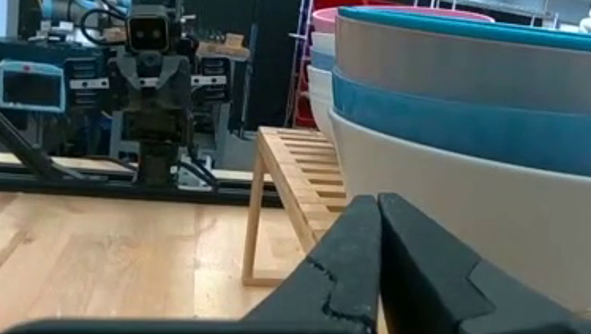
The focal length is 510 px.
In terms of depth, which comes first from the camera: the point at (228, 37) or the point at (297, 258)? Tell me briefly.
Answer:
Looks like the point at (297, 258).
Given the point at (247, 252) and the point at (79, 201), return the one closer to the camera. Tell me briefly.
Answer:
Should be the point at (247, 252).
Which one is closer to the lens, the point at (67, 225) or the point at (421, 197), in this image? Tell me briefly.
Answer:
The point at (421, 197) is nearer the lens.
